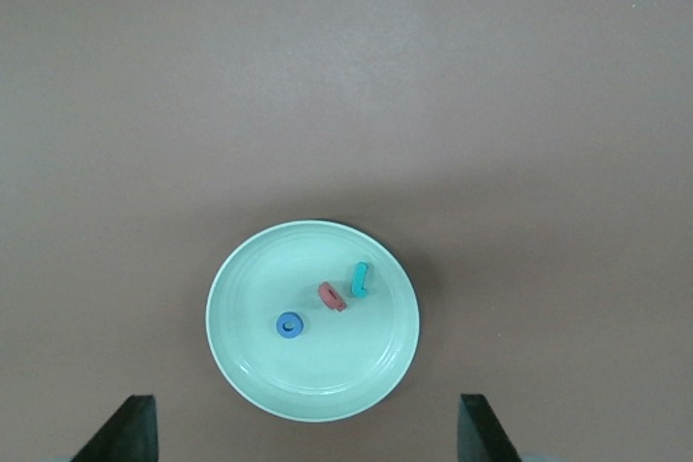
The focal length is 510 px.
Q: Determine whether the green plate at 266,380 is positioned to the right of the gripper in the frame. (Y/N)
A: N
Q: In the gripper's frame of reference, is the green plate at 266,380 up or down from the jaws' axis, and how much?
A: Move 13.2 cm down.
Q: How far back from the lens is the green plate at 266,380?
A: It's 50.1 cm away.
